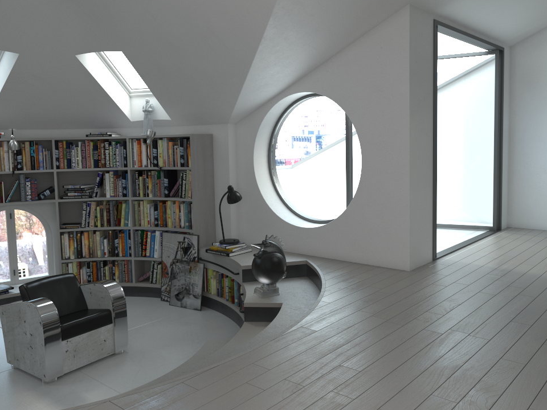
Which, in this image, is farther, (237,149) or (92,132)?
(92,132)

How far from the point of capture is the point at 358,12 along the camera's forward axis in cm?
433

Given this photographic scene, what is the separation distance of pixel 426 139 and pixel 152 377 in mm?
3312

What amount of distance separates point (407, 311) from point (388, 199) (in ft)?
4.75

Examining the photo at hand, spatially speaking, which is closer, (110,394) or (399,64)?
(110,394)

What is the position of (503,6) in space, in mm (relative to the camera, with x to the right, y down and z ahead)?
(2436, -2103, 5285)

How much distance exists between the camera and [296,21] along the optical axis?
4113mm

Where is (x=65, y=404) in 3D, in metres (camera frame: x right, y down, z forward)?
(-1.57, 1.50, 3.85)

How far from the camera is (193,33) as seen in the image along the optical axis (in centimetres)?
449

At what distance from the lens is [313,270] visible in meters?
5.09

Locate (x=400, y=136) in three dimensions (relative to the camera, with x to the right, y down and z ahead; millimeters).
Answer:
(1185, -634, 4686)

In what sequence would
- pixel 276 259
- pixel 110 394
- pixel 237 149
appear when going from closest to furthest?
1. pixel 110 394
2. pixel 276 259
3. pixel 237 149

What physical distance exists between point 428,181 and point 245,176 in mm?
2156

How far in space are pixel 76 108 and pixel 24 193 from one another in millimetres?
1209

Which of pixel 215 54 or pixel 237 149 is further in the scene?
pixel 237 149

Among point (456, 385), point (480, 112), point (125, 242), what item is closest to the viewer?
point (456, 385)

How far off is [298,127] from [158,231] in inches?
1185

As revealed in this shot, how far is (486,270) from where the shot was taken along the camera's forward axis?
4.74 meters

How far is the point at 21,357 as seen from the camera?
4.36 m

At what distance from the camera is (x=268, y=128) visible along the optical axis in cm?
596

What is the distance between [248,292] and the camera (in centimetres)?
479

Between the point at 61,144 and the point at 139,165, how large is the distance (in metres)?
1.00

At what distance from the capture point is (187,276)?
19.8 feet
